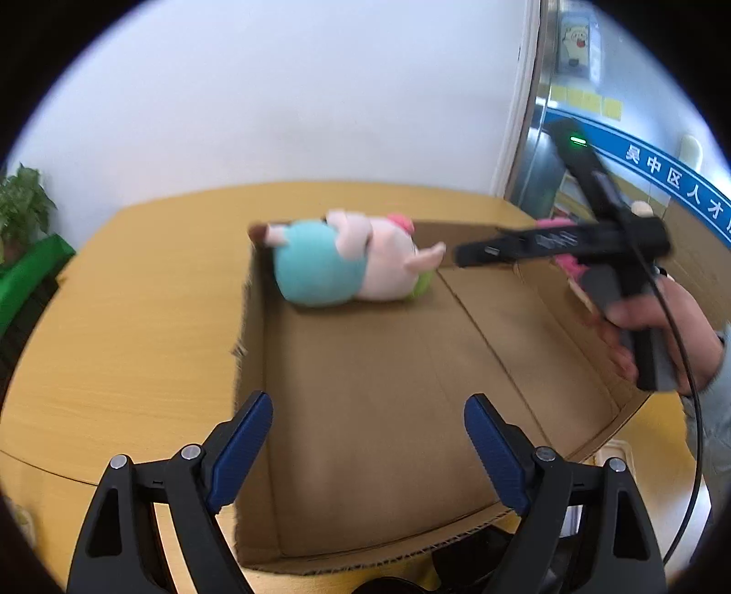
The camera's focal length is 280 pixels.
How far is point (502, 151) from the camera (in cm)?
81.8
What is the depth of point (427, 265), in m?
0.296
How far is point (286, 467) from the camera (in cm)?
19.1
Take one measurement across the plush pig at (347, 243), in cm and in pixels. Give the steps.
Physical size ≈ 9.3 cm
Endpoints: (345, 212), (352, 298)
Apparent size = √((352 − 345)² + (298 − 212)²) = 86 px
